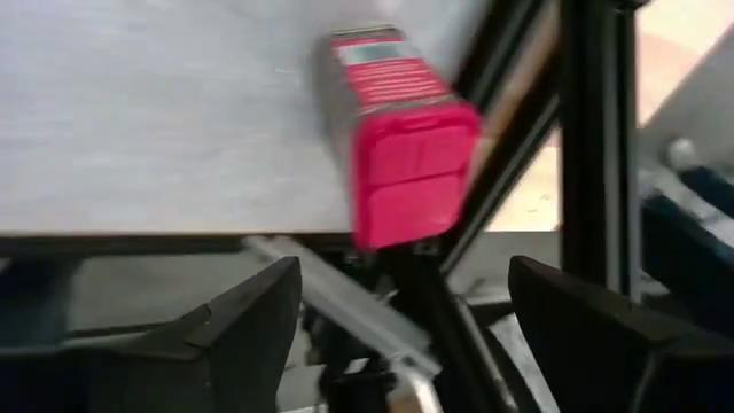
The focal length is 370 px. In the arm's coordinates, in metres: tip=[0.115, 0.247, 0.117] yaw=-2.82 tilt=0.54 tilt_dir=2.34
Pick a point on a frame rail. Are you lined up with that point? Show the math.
Frame rail: pixel (596, 137)
Going straight down, the gripper lands at: (370, 167)
Gap right in the image: about 0.094 m
Gap up in the image: about 0.001 m
Image right, in the arm's axes = (cos(yaw), sin(yaw)) = (cos(-2.82), sin(-2.82)) = (-0.949, -0.316)
Image up, in the arm's axes = (-sin(yaw), cos(yaw)) = (0.316, -0.949)
Move = gap right * image right + gap up * image up = 0.094 * (-0.949, -0.316) + 0.001 * (0.316, -0.949) = (-0.089, -0.031) m
Target = tip + move = (0.115, 0.247) + (-0.089, -0.031) = (0.026, 0.216) m
Length of the move = sqrt((-0.089)^2 + (-0.031)^2) = 0.094 m
Lined up (within 0.02 m)? 0.094 >= 0.02, so no
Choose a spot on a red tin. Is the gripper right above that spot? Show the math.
Red tin: pixel (396, 127)
Going straight down, the gripper lands at: (370, 167)
Gap right in the image: about 0.011 m
Gap up in the image: about 0.013 m
Image right, in the arm's axes = (cos(yaw), sin(yaw)) = (cos(-2.82), sin(-2.82)) = (-0.949, -0.316)
Image up, in the arm's axes = (-sin(yaw), cos(yaw)) = (0.316, -0.949)
Move = gap right * image right + gap up * image up = 0.011 * (-0.949, -0.316) + 0.013 * (0.316, -0.949) = (-0.006, -0.016) m
Target = tip + move = (0.115, 0.247) + (-0.006, -0.016) = (0.109, 0.231) m
Length of the move = sqrt((-0.006)^2 + (-0.016)^2) = 0.017 m
Lined up (within 0.02 m)? 0.017 < 0.02, so yes
